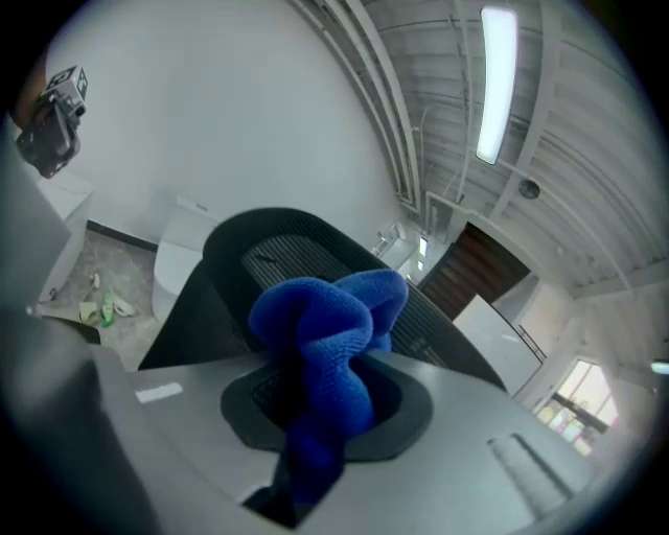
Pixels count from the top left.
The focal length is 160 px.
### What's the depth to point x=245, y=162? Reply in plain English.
It's about 1.16 m away.

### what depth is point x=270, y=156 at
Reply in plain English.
The camera is 1.25 m from point x=270, y=156.

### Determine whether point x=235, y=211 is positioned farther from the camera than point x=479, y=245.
no

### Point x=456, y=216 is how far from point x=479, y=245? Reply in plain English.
~0.62 m

